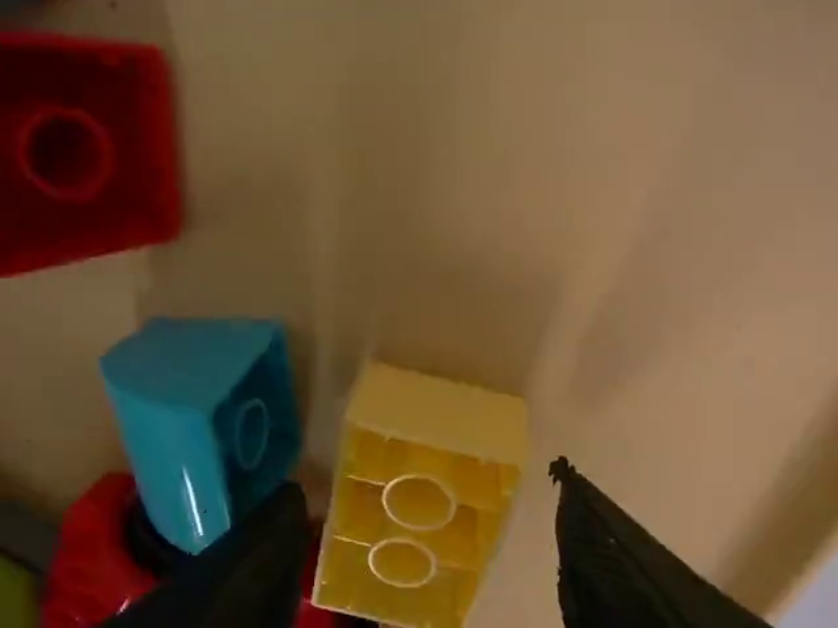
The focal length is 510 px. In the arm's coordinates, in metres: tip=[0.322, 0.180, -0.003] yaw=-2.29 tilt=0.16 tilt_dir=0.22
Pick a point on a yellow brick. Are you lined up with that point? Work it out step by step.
Yellow brick: pixel (417, 504)
Where the gripper would land: (432, 504)
Offset right in the picture: about -0.002 m
Offset up in the picture: about 0.001 m
Picture right, in the arm's axes = (cos(yaw), sin(yaw)) = (cos(-2.29), sin(-2.29)) = (-0.659, -0.752)
Picture up, in the arm's axes = (-sin(yaw), cos(yaw)) = (0.752, -0.659)
Move = offset right * picture right + offset up * picture up = -0.002 * (-0.659, -0.752) + 0.001 * (0.752, -0.659) = (0.002, 0.001) m
Target = tip + move = (0.322, 0.180) + (0.002, 0.001) = (0.324, 0.181) m
Distance to move = sqrt(0.002^2 + 0.001^2) = 0.002 m
Lined up (within 0.02 m)? 0.002 < 0.02, so yes
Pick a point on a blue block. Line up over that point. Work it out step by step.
Blue block: pixel (197, 420)
Where the gripper would land: (432, 504)
Offset right in the picture: about -0.036 m
Offset up in the picture: about 0.022 m
Picture right, in the arm's axes = (cos(yaw), sin(yaw)) = (cos(-2.29), sin(-2.29)) = (-0.659, -0.752)
Picture up, in the arm's axes = (-sin(yaw), cos(yaw)) = (0.752, -0.659)
Move = offset right * picture right + offset up * picture up = -0.036 * (-0.659, -0.752) + 0.022 * (0.752, -0.659) = (0.040, 0.013) m
Target = tip + move = (0.322, 0.180) + (0.040, 0.013) = (0.362, 0.193) m
Distance to move = sqrt(0.040^2 + 0.013^2) = 0.042 m
Lined up already (within 0.02 m)? 0.042 >= 0.02, so no
